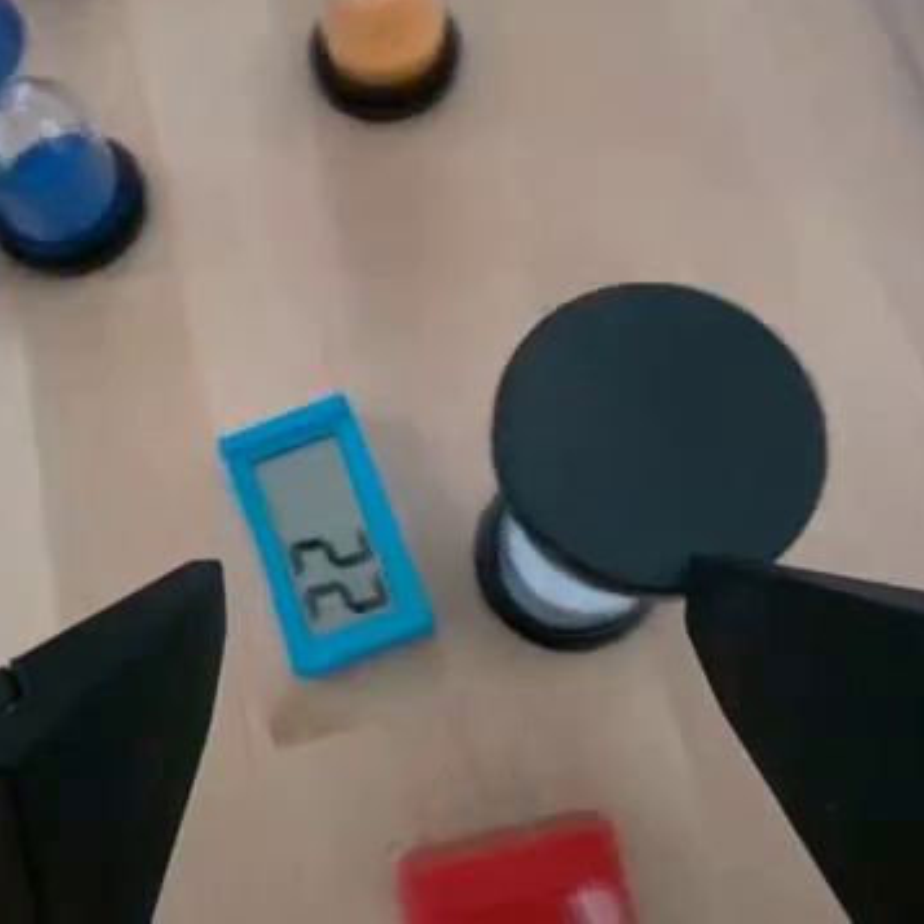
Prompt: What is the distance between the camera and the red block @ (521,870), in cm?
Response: ~16.8 centimetres

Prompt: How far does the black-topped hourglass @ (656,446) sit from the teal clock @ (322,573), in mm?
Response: ~104 millimetres

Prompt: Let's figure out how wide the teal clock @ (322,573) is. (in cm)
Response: ~3.5 centimetres

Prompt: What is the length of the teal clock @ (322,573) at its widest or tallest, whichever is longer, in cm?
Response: ~6.2 centimetres

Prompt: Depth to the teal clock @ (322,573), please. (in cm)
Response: ~20.2 centimetres

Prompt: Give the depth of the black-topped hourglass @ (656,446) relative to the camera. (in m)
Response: ~0.118 metres

